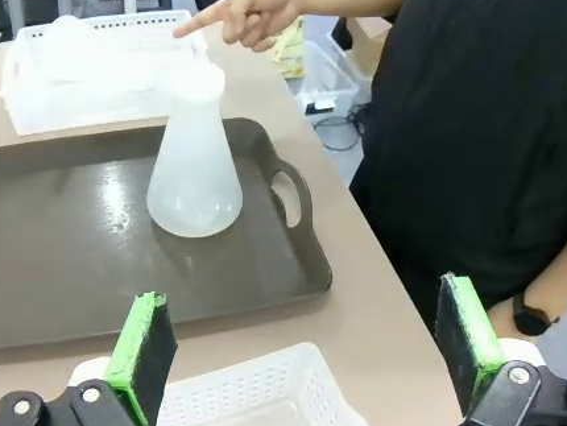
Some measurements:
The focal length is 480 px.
What's the distance to the frosted flask seen at (191,176) from the camera position in cm?
45.1 centimeters
Which has the lower depth value, the spot at (379,218) or the tabletop seen at (383,301)?
the tabletop seen at (383,301)
Which one is more distant from the lens: the spot at (107,261) or the spot at (125,178)?
the spot at (125,178)
distance camera the dark tray seen at (59,255)
(in cm)
46.3 centimeters
Tell me the distance from the viewpoint to the spot at (206,402). (in cm)
34.6 centimeters
Which would the camera see as farther away: the spot at (438,234) or the spot at (16,79)?
the spot at (16,79)
distance from camera to the spot at (95,371) in cm?
10.5 centimeters
